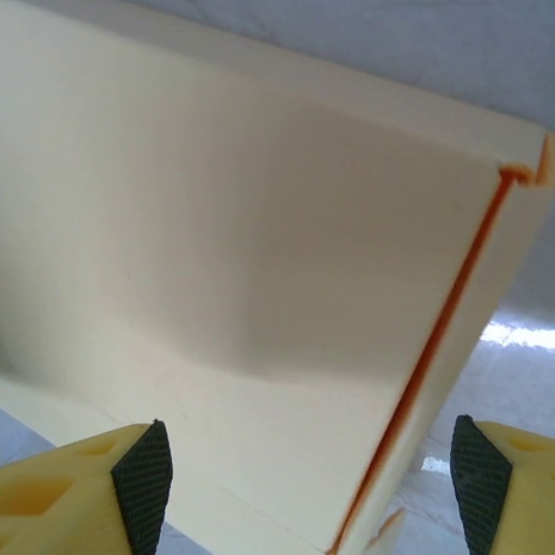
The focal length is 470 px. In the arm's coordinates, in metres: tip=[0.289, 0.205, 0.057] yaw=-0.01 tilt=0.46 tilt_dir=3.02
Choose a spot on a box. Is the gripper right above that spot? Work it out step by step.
Box: pixel (256, 245)
Spot straight below the gripper: (338, 402)
Offset right in the image ≈ -0.018 m
Offset up in the image ≈ 0.035 m
Image right, in the arm's axes = (cos(yaw), sin(yaw)) = (cos(-0.01), sin(-0.01)) = (1.000, -0.010)
Image up, in the arm's axes = (-sin(yaw), cos(yaw)) = (0.010, 1.000)
Move = offset right * image right + offset up * image up = -0.018 * (1.000, -0.010) + 0.035 * (0.010, 1.000) = (-0.018, 0.035) m
New position = tip + move = (0.289, 0.205) + (-0.018, 0.035) = (0.271, 0.240) m
Distance to move = sqrt((-0.018)^2 + 0.035^2) = 0.039 m
Lined up (within 0.02 m)? 0.039 >= 0.02, so no
